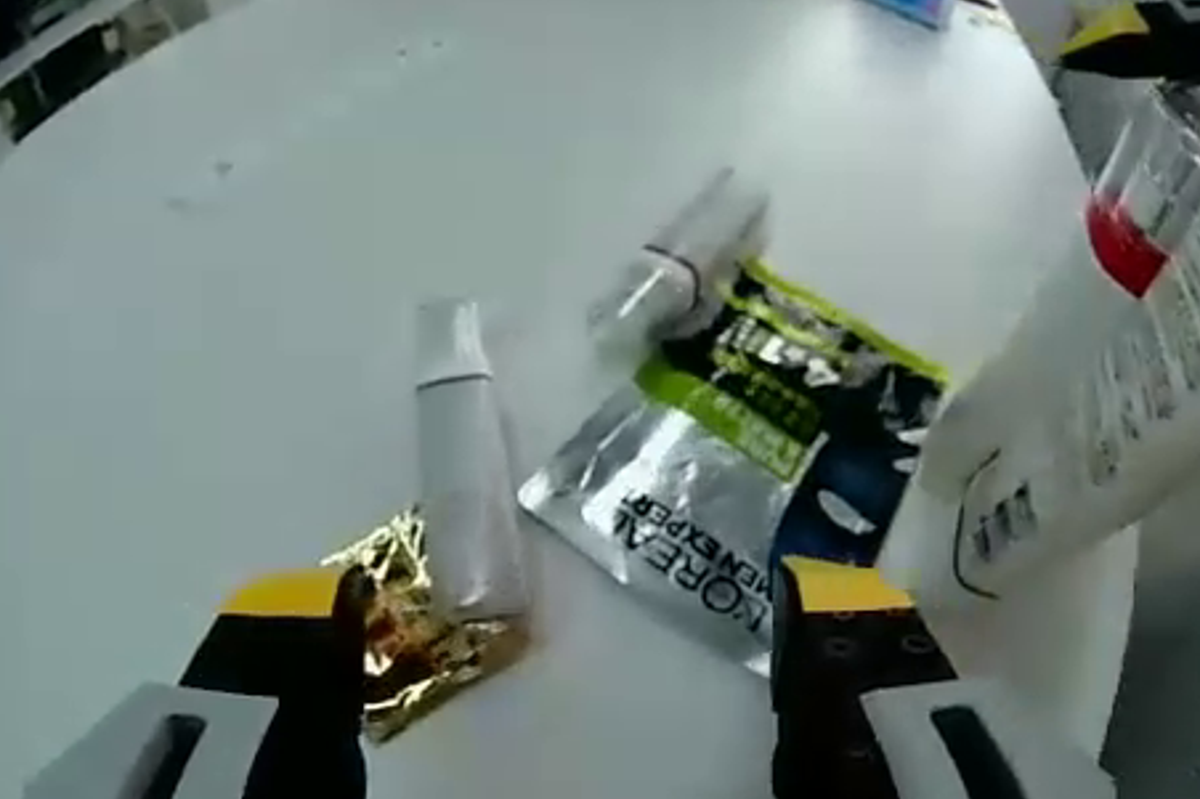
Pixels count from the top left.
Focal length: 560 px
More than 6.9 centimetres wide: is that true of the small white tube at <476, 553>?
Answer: no
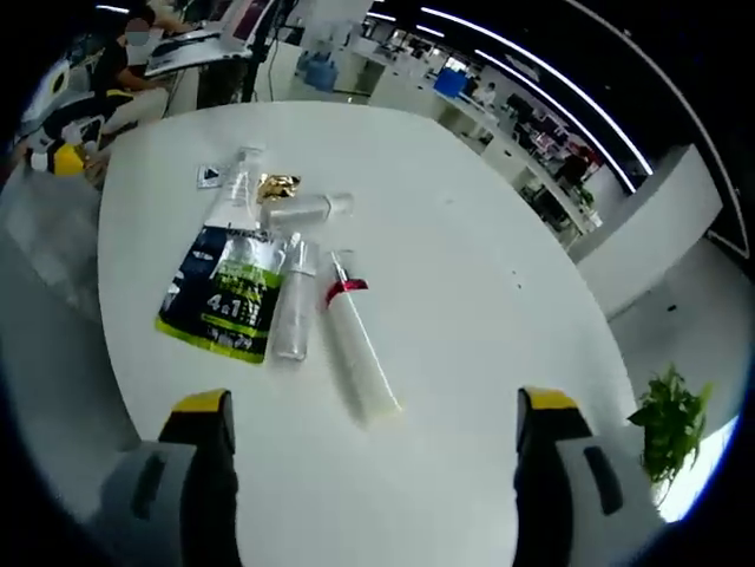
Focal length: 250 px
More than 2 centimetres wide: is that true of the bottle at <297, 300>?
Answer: yes
